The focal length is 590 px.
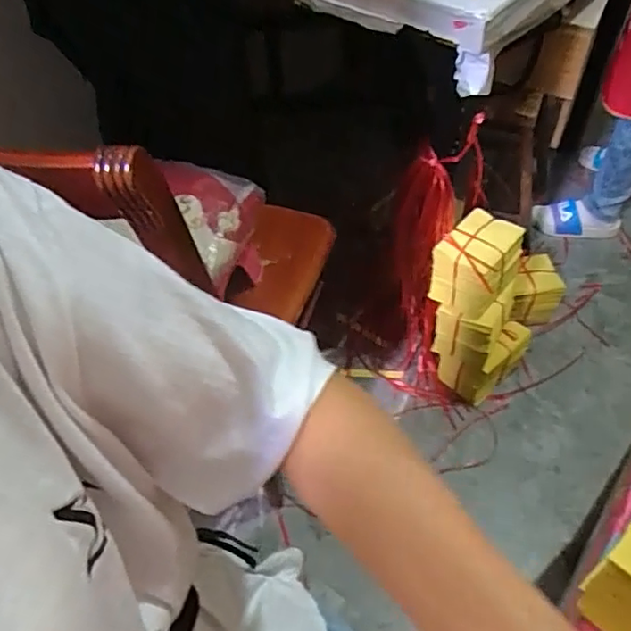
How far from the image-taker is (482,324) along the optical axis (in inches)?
44.92

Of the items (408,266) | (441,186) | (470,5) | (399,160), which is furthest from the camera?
(399,160)

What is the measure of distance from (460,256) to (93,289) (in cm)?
92.7

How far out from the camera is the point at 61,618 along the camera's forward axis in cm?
24.6

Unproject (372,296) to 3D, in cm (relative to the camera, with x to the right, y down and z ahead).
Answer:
(20.2, -6.9, 205.2)

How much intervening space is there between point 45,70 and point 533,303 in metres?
1.153

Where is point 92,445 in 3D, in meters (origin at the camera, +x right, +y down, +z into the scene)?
(-0.100, 0.057, 0.287)

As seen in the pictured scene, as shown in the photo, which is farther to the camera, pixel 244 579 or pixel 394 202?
pixel 394 202

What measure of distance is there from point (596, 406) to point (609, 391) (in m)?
0.051

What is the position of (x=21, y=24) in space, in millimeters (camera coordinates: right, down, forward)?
(-562, -561, 1142)

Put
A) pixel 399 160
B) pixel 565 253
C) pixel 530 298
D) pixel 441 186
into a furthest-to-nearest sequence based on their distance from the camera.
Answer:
pixel 399 160 → pixel 565 253 → pixel 530 298 → pixel 441 186

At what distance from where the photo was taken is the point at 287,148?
6.082 feet

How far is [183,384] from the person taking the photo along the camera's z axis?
28.6 cm

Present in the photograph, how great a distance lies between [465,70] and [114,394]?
73.3 cm

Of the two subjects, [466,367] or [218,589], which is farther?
[466,367]

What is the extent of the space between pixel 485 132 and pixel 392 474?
4.911 ft

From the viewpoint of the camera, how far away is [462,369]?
1285 mm

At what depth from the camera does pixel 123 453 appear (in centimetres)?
31.9

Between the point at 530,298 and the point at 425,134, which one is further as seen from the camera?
the point at 425,134

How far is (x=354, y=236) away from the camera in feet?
6.479

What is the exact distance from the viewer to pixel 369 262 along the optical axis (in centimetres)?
199.6

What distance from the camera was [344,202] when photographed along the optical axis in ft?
6.310

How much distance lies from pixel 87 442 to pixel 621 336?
4.482ft
